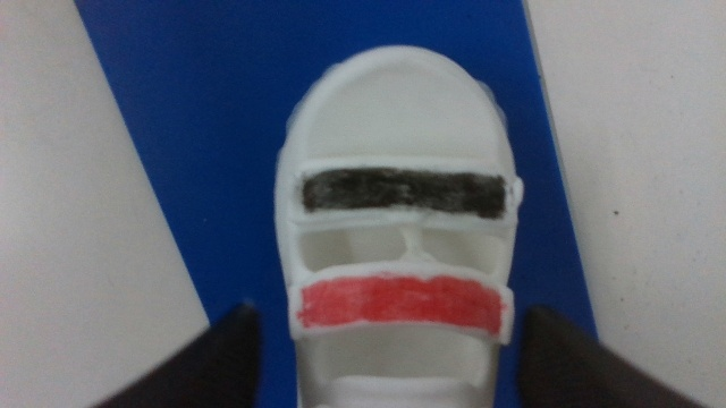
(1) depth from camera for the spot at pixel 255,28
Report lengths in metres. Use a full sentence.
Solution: In camera coordinates, the spot at pixel 255,28 has a depth of 0.129 m.
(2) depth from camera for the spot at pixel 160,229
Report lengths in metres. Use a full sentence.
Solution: In camera coordinates, the spot at pixel 160,229 has a depth of 0.140 m.
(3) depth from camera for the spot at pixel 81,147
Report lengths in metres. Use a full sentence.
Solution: In camera coordinates, the spot at pixel 81,147 has a depth of 0.136 m.
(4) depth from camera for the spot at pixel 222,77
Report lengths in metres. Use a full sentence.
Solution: In camera coordinates, the spot at pixel 222,77 has a depth of 0.130 m.
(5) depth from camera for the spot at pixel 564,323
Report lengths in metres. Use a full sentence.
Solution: In camera coordinates, the spot at pixel 564,323 has a depth of 0.104 m.
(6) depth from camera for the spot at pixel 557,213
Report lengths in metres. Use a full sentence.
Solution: In camera coordinates, the spot at pixel 557,213 has a depth of 0.137 m.
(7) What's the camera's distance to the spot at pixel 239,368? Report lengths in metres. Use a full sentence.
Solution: Relative to the camera, the spot at pixel 239,368 sits at a depth of 0.100 m.
